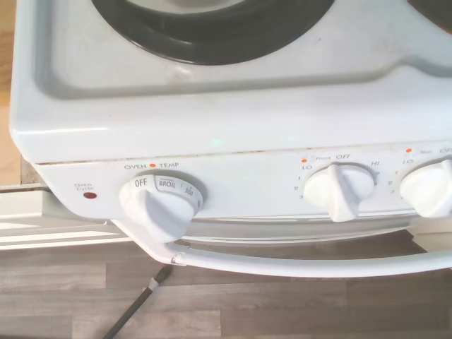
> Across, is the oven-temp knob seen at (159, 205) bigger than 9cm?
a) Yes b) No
b
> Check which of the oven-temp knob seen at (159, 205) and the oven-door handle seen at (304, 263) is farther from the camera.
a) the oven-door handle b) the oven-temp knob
a
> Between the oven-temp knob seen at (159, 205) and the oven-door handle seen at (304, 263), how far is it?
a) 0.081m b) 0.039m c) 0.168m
c
